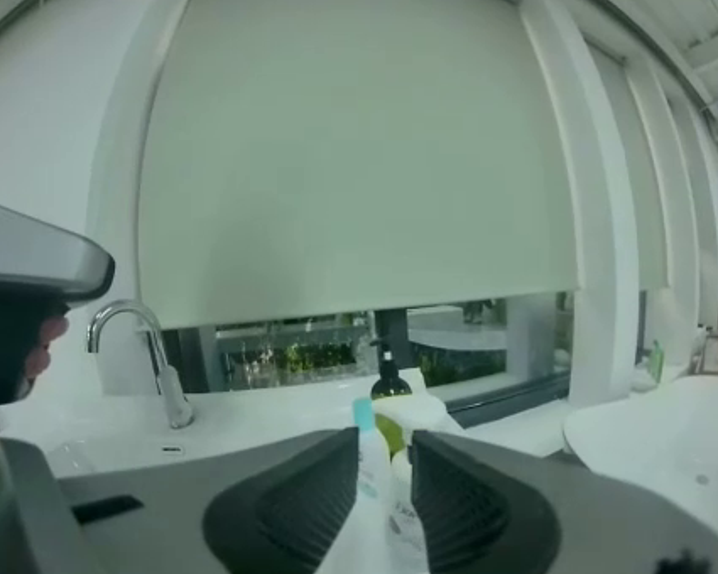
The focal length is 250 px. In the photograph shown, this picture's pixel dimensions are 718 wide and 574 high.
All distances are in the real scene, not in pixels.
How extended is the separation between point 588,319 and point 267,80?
4.684 ft

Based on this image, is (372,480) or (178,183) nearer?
(372,480)

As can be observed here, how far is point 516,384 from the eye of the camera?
1081 mm

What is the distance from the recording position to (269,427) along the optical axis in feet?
1.392

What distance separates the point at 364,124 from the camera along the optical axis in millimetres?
691

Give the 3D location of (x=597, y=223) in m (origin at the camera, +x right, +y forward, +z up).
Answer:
(0.892, 0.712, 0.260)

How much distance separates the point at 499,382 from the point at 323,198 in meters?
1.261

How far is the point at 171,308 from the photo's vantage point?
63.7 cm

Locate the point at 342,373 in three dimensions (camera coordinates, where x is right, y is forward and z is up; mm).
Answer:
(-65, 896, -316)

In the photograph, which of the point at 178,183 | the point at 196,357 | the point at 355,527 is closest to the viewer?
the point at 355,527

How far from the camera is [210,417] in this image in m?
0.440

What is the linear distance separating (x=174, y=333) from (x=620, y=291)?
5.281ft

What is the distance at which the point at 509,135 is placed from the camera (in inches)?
29.53

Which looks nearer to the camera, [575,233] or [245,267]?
[245,267]

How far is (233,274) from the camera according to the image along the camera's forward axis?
0.655 metres

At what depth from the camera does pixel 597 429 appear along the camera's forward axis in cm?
44.3

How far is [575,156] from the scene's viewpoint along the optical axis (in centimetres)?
76.0

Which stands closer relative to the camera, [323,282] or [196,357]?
[323,282]

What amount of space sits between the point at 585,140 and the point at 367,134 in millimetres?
868

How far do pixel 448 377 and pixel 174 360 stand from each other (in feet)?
4.363

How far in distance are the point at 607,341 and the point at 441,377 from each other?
2.898 ft

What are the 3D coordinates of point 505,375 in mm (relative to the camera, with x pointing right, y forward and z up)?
(854, 1282, -519)

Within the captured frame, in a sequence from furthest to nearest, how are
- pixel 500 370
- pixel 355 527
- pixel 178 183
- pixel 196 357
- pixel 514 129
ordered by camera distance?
pixel 500 370 → pixel 196 357 → pixel 514 129 → pixel 178 183 → pixel 355 527
